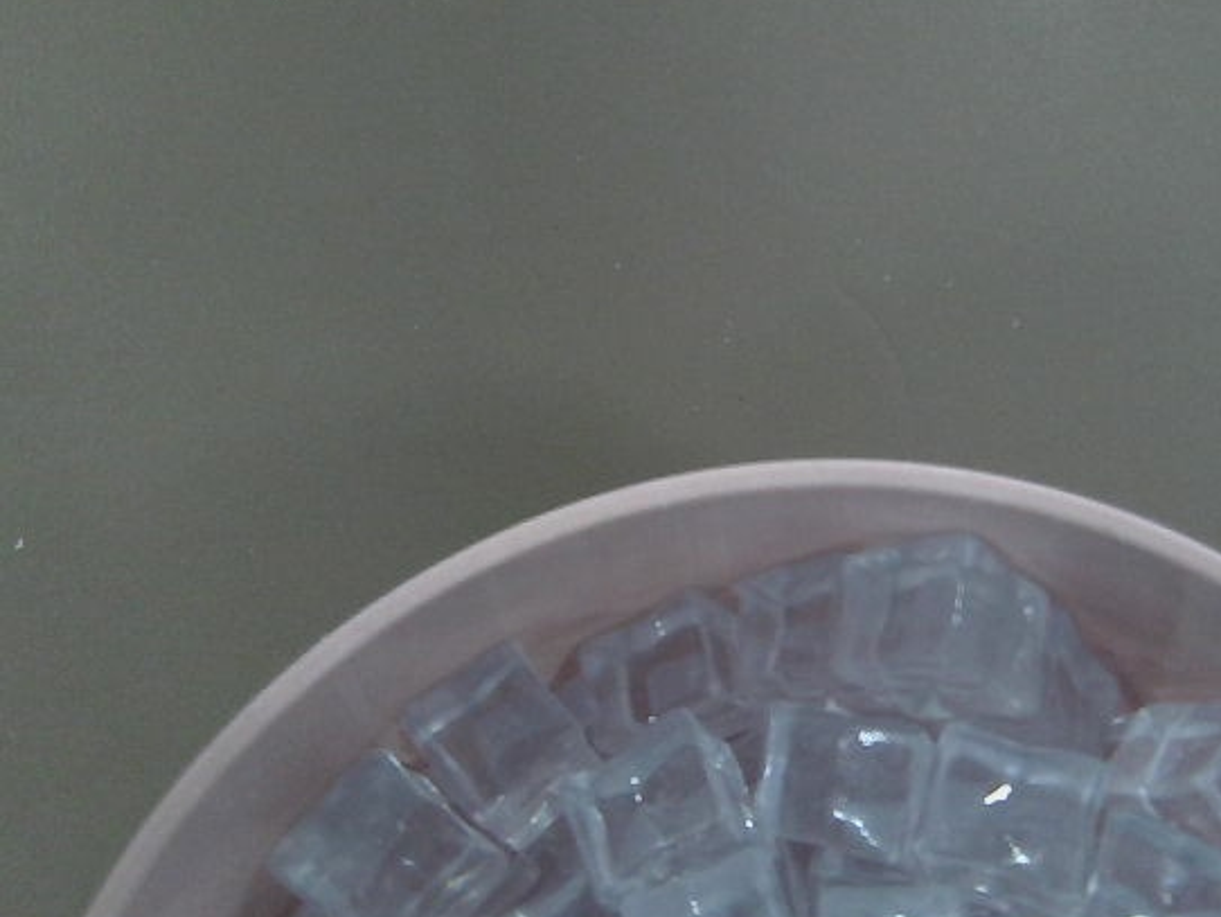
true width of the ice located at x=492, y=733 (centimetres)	2
